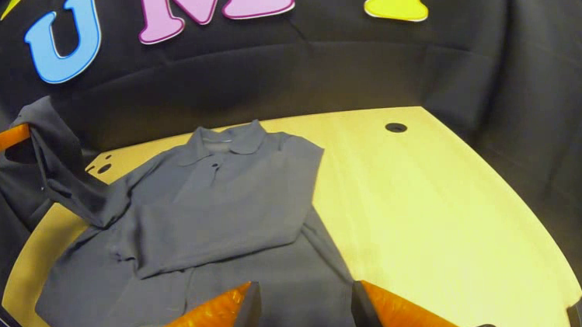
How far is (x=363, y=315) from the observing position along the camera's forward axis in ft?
0.329

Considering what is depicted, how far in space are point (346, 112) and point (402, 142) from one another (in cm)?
22.1

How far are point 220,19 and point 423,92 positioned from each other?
0.566 meters

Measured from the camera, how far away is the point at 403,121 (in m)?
0.576

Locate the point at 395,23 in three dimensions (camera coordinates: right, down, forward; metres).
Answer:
(0.242, -0.381, 0.464)

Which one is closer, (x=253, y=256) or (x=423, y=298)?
(x=423, y=298)

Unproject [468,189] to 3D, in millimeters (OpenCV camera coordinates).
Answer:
(288, 43, 327)

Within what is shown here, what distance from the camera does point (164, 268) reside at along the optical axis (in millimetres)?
275

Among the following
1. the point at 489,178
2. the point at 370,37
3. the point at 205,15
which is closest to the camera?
the point at 489,178

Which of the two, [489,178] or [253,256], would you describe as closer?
[253,256]

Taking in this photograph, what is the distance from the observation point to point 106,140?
663mm

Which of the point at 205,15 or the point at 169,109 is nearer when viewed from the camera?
the point at 205,15

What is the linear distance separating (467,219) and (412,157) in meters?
0.188

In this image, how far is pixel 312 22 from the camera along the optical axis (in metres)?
0.471

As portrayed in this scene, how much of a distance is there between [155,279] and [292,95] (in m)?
0.548

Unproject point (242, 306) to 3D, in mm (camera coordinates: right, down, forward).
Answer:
(-26, 83, 107)

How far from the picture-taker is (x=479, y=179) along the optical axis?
34.1cm

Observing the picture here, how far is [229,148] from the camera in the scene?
0.568 metres

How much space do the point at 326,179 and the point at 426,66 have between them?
0.459m

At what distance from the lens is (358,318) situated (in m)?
0.107

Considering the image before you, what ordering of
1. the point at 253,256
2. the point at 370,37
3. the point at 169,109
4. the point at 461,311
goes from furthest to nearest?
1. the point at 169,109
2. the point at 370,37
3. the point at 253,256
4. the point at 461,311

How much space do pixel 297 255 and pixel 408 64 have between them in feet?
1.892

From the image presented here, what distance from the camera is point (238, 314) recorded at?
98 millimetres
